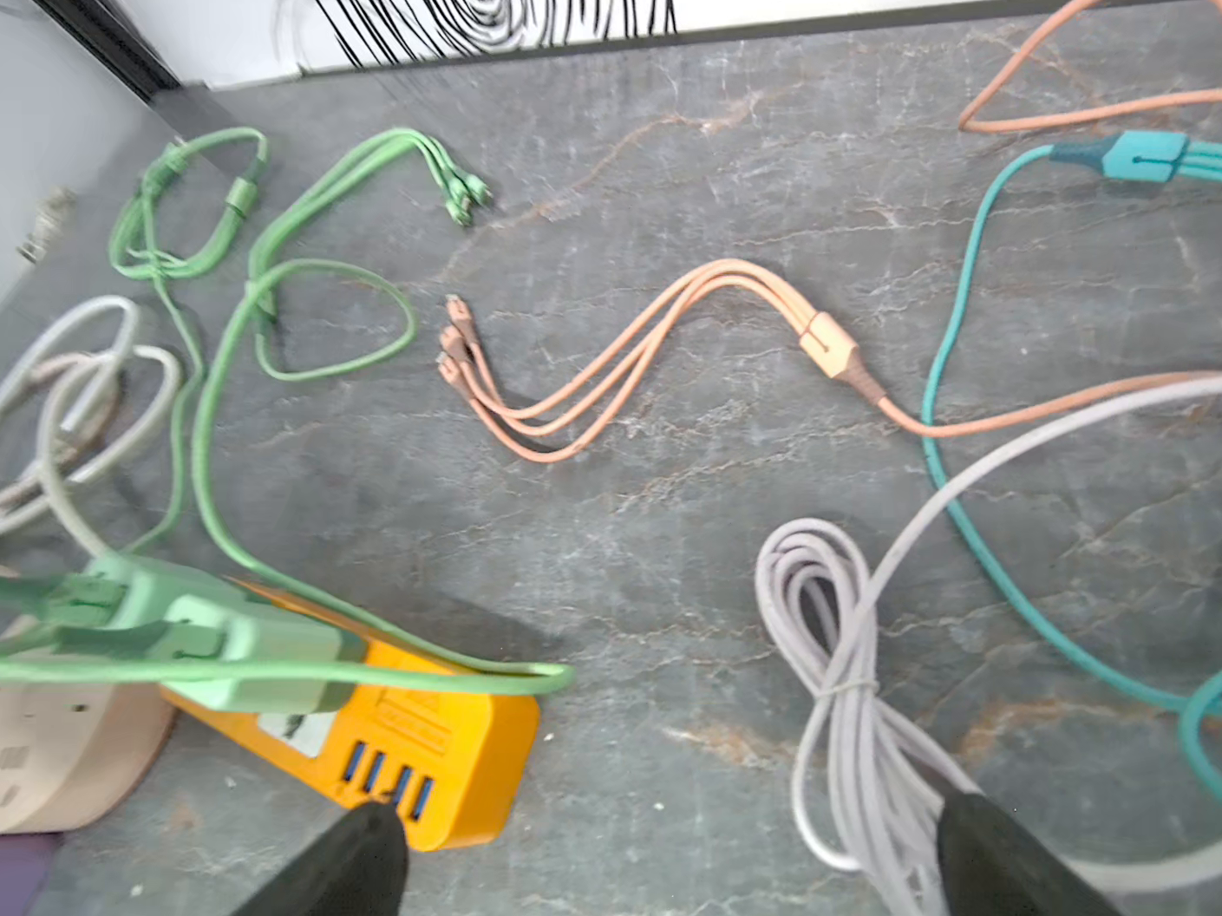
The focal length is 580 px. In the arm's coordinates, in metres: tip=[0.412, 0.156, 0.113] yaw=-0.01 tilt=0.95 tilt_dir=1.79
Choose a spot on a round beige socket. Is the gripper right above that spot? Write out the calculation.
Round beige socket: at (53, 759)
Going straight down, the gripper lands at: (762, 807)
Gap right in the picture ≈ -0.290 m
Gap up in the picture ≈ 0.019 m
Picture right, in the arm's axes = (cos(yaw), sin(yaw)) = (cos(-0.01), sin(-0.01)) = (1.000, -0.010)
Picture up, in the arm's axes = (-sin(yaw), cos(yaw)) = (0.010, 1.000)
Move = gap right * picture right + gap up * picture up = -0.290 * (1.000, -0.010) + 0.019 * (0.010, 1.000) = (-0.290, 0.022) m
Goal = tip + move = (0.412, 0.156) + (-0.290, 0.022) = (0.122, 0.178) m
Distance to move = sqrt((-0.290)^2 + 0.022^2) = 0.291 m
Lined up (within 0.02 m)? 0.291 >= 0.02, so no
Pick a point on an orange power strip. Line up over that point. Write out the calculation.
Orange power strip: at (446, 742)
Going straight down, the gripper lands at: (762, 807)
Gap right in the picture ≈ -0.097 m
Gap up in the picture ≈ 0.019 m
Picture right, in the arm's axes = (cos(yaw), sin(yaw)) = (cos(-0.01), sin(-0.01)) = (1.000, -0.010)
Picture up, in the arm's axes = (-sin(yaw), cos(yaw)) = (0.010, 1.000)
Move = gap right * picture right + gap up * picture up = -0.097 * (1.000, -0.010) + 0.019 * (0.010, 1.000) = (-0.097, 0.020) m
Goal = tip + move = (0.412, 0.156) + (-0.097, 0.020) = (0.315, 0.176) m
Distance to move = sqrt((-0.097)^2 + 0.020^2) = 0.099 m
Lined up before the move (within 0.02 m)? 0.099 >= 0.02, so no
